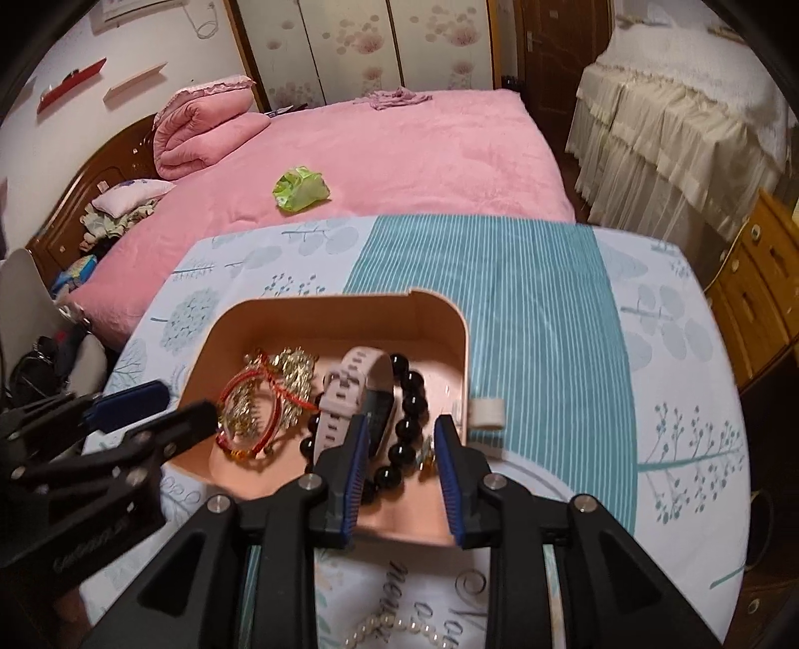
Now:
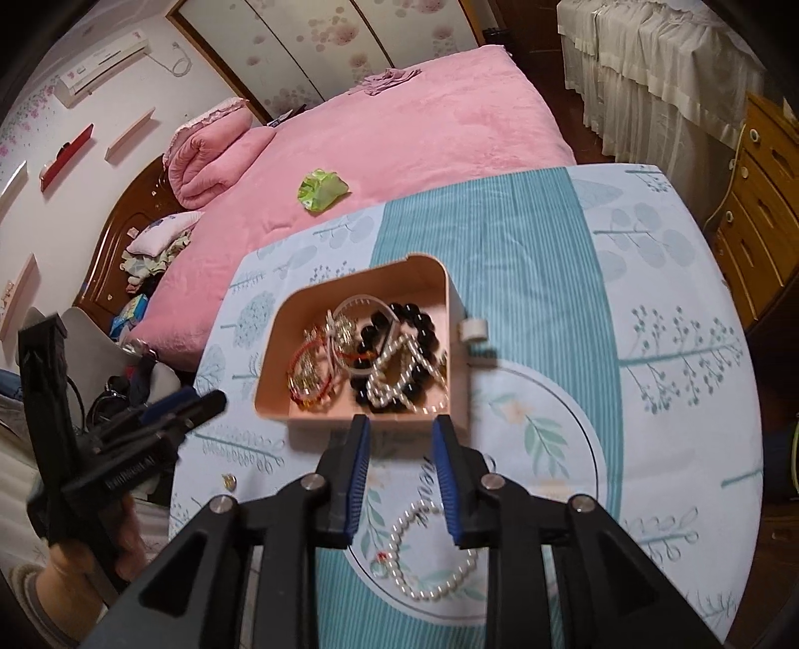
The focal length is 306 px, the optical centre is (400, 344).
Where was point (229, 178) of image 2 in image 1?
[211, 157]
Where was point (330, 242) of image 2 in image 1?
[299, 247]
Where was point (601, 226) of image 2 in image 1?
[628, 302]
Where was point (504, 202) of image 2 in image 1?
[523, 249]
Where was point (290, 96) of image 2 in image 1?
[295, 91]
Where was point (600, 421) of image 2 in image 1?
hidden
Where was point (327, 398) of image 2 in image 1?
[263, 455]
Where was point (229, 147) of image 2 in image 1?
[221, 124]
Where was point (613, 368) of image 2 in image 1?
[631, 472]
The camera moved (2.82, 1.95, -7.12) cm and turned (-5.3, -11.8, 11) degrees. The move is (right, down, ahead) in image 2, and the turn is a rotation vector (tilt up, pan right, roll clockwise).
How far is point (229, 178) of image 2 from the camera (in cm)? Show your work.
In image 1: (211, 157)
Lens distortion: too large to triangulate
Depth: about 134.9 cm
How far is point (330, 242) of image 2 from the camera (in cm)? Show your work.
In image 1: (299, 247)
Lens distortion: too large to triangulate
Depth: about 38.4 cm
